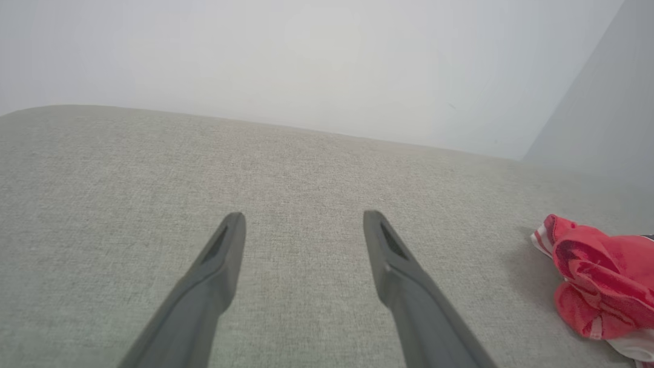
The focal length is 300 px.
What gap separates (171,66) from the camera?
1.754 ft

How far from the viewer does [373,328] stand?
187mm

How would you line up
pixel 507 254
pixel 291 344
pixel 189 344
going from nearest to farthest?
pixel 189 344 → pixel 291 344 → pixel 507 254

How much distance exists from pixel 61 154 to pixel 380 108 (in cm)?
54.2

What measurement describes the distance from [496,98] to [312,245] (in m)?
0.622

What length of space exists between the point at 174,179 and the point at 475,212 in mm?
298

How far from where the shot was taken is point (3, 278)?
6.25 inches

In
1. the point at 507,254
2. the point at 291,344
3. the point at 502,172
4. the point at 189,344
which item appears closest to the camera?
the point at 189,344

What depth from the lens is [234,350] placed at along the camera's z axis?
15.9 cm

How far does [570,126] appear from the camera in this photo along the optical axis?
72.3 centimetres

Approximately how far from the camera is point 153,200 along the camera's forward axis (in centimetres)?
23.5

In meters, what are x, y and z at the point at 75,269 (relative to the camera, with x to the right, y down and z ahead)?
(-0.160, 0.054, 0.173)

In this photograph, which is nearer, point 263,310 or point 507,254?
point 263,310

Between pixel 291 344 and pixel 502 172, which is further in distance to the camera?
pixel 502 172

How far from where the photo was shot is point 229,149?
326 mm

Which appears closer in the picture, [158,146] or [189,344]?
[189,344]

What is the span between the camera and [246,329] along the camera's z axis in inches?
6.65

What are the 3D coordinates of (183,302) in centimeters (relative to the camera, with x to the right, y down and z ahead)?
(-3.4, 2.8, 6.6)

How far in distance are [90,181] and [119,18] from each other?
15.72 inches

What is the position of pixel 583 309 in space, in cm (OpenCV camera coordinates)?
(18.9, 9.3, 21.6)

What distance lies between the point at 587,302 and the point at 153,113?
1.620ft

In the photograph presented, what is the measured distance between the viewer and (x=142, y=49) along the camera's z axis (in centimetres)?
51.2

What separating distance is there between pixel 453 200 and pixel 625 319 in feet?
0.528
